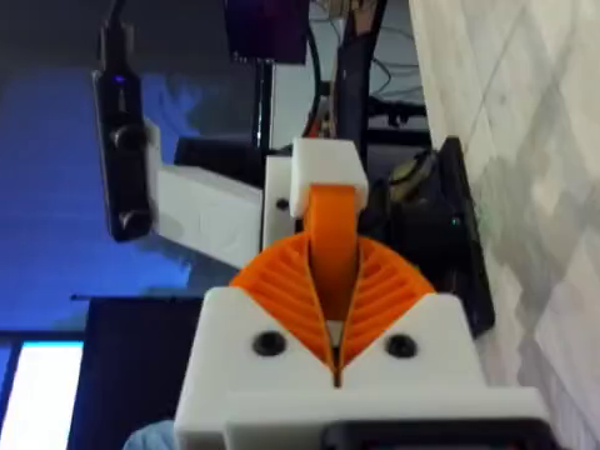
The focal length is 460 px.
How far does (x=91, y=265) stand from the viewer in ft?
7.412

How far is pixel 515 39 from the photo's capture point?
36.1 centimetres

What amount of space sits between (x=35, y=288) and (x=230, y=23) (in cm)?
150.6

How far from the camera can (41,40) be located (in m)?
2.690

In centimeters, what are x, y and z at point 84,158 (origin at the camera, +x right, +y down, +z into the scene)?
(-112.6, -35.2, 245.5)

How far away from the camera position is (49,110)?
8.317 feet

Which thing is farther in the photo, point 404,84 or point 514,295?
point 404,84

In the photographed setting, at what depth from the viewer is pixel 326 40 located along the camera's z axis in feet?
9.022

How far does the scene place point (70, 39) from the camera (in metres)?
2.707

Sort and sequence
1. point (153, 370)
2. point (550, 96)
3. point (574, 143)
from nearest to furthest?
1. point (574, 143)
2. point (550, 96)
3. point (153, 370)

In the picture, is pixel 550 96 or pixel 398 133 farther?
pixel 398 133

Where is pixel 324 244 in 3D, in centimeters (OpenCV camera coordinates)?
(1.0, 0.8, 17.9)

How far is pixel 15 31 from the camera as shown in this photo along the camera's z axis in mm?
2696

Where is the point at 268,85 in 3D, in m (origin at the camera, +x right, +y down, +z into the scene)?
(-0.189, -0.838, 2.747)

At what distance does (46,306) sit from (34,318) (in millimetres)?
67

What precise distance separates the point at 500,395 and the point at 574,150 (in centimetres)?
23.5

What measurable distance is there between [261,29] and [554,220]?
6.274 ft

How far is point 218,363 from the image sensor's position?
0.435 ft

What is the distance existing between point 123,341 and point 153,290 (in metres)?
0.562

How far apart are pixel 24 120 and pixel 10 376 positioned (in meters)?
1.311

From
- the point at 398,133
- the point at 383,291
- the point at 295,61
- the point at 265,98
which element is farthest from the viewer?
the point at 265,98

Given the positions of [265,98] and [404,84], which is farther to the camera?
[265,98]

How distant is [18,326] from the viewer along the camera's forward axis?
6.999ft
